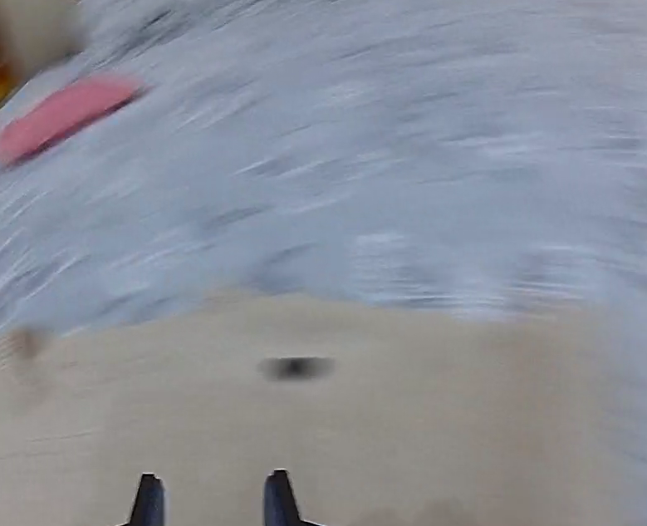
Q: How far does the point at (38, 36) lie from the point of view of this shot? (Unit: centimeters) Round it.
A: 132 cm
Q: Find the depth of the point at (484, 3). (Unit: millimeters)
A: 749 mm
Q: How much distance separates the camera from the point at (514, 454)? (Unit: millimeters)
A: 185 mm
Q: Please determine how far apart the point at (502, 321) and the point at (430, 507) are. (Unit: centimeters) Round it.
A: 10 cm
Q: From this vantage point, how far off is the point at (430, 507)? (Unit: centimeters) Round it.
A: 17 cm
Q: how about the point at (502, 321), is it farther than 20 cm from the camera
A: yes
